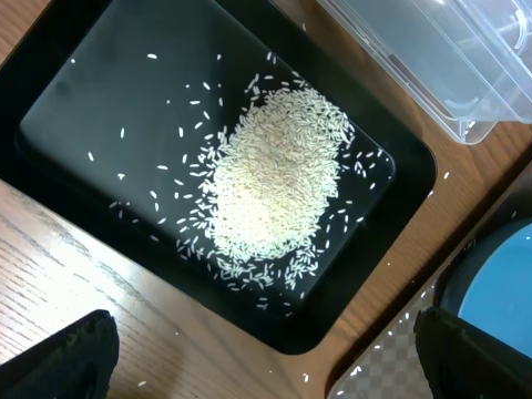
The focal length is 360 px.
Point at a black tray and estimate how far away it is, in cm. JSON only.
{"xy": [78, 87], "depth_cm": 24.4}
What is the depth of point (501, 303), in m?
0.34
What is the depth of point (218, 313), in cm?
25.9
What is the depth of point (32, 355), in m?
0.07
